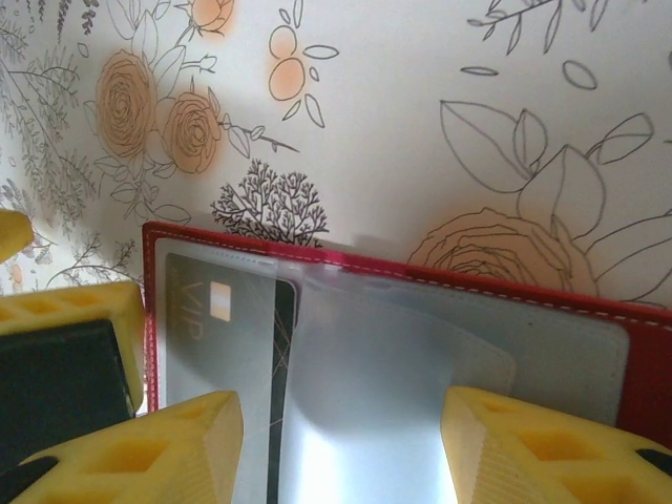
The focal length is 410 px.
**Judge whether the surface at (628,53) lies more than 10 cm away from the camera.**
no

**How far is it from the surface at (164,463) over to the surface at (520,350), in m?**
roughly 0.069 m

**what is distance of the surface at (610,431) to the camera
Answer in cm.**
roughly 6.9 cm

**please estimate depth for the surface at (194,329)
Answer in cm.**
roughly 13.5 cm

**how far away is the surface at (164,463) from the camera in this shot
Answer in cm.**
roughly 6.2 cm

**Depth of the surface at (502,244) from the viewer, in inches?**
roughly 3.5 in

